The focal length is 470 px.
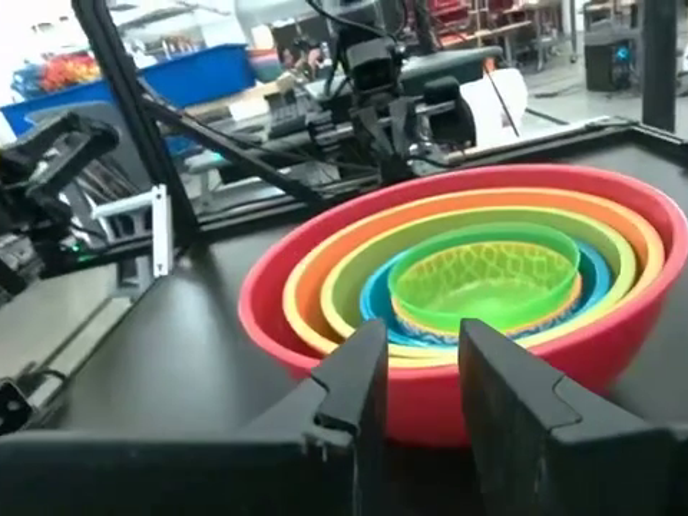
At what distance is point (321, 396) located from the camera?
0.07 meters

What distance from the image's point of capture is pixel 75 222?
0.78 m

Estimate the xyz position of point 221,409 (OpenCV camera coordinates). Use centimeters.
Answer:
(-9.4, 11.7, 36.4)

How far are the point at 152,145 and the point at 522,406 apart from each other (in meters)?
0.70

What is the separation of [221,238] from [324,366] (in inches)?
27.26

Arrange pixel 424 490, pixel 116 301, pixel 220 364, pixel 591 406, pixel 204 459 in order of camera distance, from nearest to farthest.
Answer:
pixel 204 459 → pixel 591 406 → pixel 424 490 → pixel 220 364 → pixel 116 301

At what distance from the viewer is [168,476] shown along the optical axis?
0.04m

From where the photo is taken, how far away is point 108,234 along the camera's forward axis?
0.78 m

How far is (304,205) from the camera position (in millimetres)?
768

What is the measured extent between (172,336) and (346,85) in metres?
0.37

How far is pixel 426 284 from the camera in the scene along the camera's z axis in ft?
1.11

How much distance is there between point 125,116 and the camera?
652 millimetres

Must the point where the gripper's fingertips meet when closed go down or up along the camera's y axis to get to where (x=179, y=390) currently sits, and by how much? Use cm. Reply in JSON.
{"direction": "down", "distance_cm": 9.3}

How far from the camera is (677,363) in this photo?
0.29 m

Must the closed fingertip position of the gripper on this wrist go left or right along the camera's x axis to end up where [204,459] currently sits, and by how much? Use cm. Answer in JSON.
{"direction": "left", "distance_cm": 2.7}

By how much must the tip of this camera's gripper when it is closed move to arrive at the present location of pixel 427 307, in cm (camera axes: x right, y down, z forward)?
(4.3, 1.6, 21.9)

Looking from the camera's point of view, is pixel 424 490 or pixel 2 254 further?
pixel 2 254

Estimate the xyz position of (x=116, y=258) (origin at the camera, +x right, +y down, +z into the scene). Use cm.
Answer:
(-35.4, 0.1, 74.3)

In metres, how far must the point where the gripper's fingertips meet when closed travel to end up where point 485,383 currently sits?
0.03

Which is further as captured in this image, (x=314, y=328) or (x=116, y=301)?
(x=116, y=301)

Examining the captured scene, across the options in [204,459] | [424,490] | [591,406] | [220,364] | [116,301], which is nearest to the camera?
[204,459]

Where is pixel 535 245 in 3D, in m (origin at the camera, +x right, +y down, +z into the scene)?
(0.136, -0.009, 0.323)

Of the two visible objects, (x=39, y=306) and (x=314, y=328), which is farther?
(x=39, y=306)

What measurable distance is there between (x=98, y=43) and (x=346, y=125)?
34.8 centimetres

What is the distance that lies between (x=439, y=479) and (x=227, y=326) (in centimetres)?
28.9

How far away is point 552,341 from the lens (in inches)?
6.97

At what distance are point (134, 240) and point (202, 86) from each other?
0.99 m
